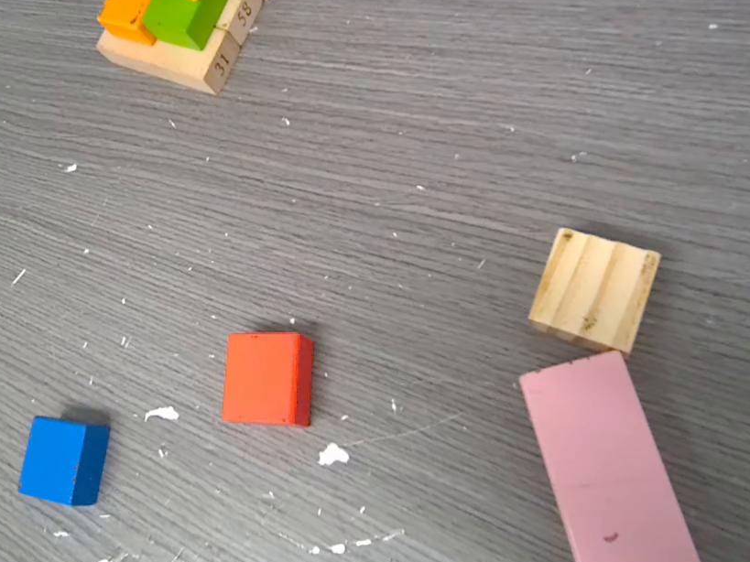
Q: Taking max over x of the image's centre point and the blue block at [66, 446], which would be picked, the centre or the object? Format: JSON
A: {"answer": "the centre"}
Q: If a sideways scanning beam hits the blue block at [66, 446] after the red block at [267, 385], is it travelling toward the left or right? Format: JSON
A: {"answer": "left"}
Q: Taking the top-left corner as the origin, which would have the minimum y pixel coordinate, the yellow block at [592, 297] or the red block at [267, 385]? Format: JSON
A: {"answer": "the yellow block"}
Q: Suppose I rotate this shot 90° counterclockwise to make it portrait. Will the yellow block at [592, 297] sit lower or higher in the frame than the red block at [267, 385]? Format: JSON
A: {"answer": "higher"}
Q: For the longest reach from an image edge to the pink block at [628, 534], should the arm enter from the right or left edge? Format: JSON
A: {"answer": "left"}
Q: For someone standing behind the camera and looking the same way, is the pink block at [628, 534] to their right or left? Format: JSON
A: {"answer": "right"}
